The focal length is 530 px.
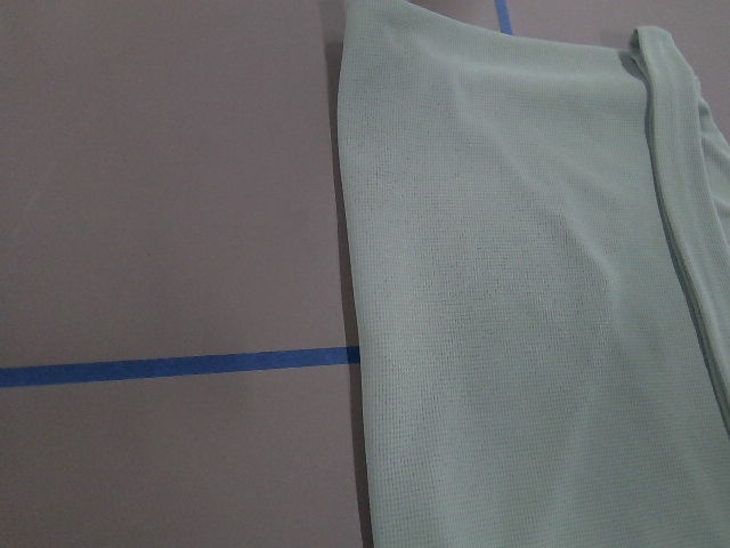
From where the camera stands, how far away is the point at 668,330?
1.176 feet

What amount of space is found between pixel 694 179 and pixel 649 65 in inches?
3.98

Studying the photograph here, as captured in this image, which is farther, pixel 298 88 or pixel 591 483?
pixel 298 88

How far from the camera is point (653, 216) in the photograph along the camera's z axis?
387 mm

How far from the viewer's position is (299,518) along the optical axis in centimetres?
27.5

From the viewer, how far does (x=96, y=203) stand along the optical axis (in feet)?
0.999

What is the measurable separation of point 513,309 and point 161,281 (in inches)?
8.40

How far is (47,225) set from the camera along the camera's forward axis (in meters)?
0.295

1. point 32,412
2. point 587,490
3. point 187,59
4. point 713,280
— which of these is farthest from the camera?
point 713,280

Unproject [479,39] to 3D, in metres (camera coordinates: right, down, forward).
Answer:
(0.088, -0.183, 0.407)

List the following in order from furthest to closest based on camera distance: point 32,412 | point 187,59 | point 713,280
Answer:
1. point 713,280
2. point 187,59
3. point 32,412

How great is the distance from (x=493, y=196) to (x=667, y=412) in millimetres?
178

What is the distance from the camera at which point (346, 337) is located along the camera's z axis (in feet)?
1.020

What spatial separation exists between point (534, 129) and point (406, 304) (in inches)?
6.87

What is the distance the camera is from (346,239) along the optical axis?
0.331 m

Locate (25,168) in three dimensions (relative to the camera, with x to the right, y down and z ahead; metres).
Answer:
(-0.194, -0.062, 0.302)

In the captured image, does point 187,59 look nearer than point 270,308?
No

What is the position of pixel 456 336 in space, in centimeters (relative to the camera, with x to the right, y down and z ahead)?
(5.5, 3.6, 32.2)

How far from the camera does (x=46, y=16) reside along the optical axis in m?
0.335

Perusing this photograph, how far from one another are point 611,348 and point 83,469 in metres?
0.314

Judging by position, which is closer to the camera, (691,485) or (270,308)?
(270,308)

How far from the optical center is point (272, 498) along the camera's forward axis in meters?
0.275
